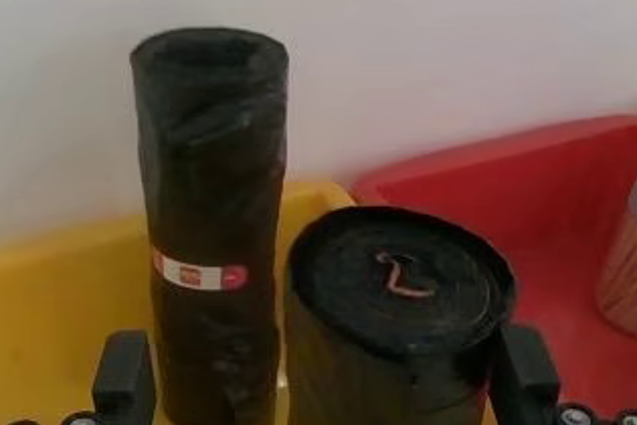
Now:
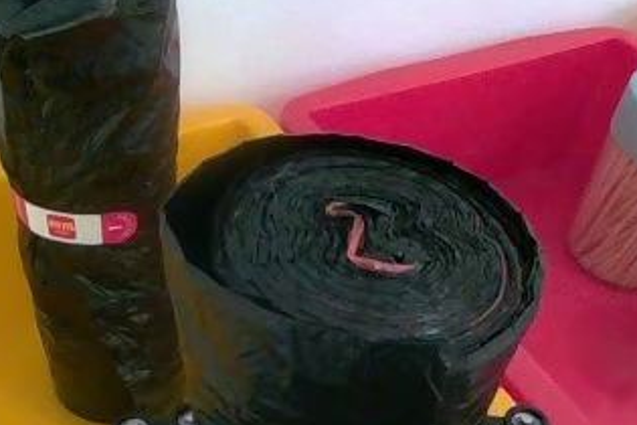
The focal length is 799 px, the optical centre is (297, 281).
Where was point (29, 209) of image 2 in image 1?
[166, 262]
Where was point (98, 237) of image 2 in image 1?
[217, 285]
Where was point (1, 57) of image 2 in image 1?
[163, 154]
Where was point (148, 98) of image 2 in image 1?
[264, 184]
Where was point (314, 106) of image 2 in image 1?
[380, 181]
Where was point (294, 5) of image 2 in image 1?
[365, 101]
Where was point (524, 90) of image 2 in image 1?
[556, 167]
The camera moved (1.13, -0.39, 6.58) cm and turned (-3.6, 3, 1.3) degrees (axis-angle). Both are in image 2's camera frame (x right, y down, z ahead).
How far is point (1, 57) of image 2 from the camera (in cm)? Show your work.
In image 1: (163, 154)
Lens distortion: small
Without the rotation = (163, 154) rotated by (3.6, -3, -1.3) degrees = (114, 104)
Disparity in x = 114 - 1 = 113 px
Pixels from centre = 114 - 297 = -183 px
Depth = (focal length * move right - pixels from centre * move ahead) / disparity = (799 * 1.13 - (-183) * 6.58) / 113 = (902.87 - (-1204.14)) / 113 = 2107.01 / 113 = 18.6 cm
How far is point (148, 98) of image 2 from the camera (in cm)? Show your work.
In image 1: (264, 184)
Lens distortion: small
Without the rotation = (264, 184) rotated by (3.6, -3, -1.3) degrees = (219, 133)
Disparity in x = 219 - 148 = 71 px
Pixels from centre = 219 - 297 = -78 px
Depth = (focal length * move right - pixels from centre * move ahead) / disparity = (799 * 1.13 - (-78) * 6.58) / 71 = (902.87 - (-513.24)) / 71 = 1416.11 / 71 = 19.9 cm
